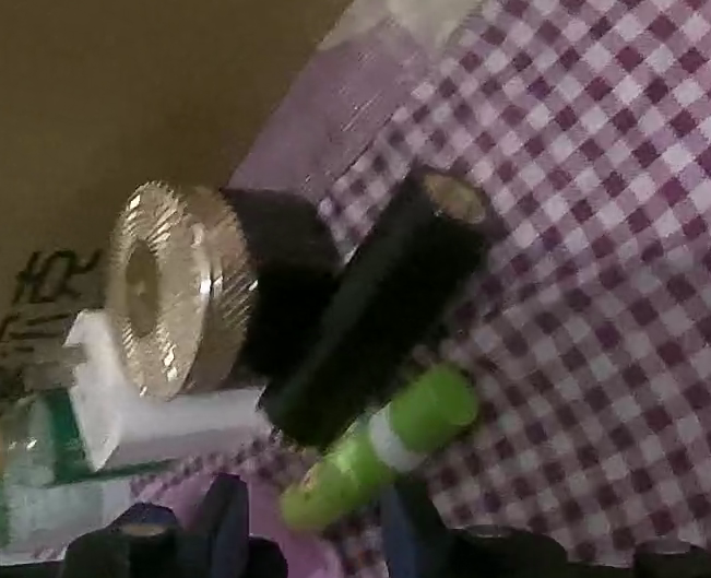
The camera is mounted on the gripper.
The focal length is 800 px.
<question>Judging by depth only, is the spot at pixel <316, 275> nearer to the viewer than the spot at pixel <392, 256>?
[1] No [2] Yes</question>
<answer>1</answer>
<question>Judging by depth only, is the spot at pixel <425, 219> nearer to the viewer than the spot at pixel <7, 397>?
[1] No [2] Yes</question>
<answer>2</answer>
<question>distance from camera to the spot at pixel <175, 233>?
[1] 8.4 centimetres [2] 4.0 centimetres [3] 17.7 centimetres</question>
<answer>3</answer>
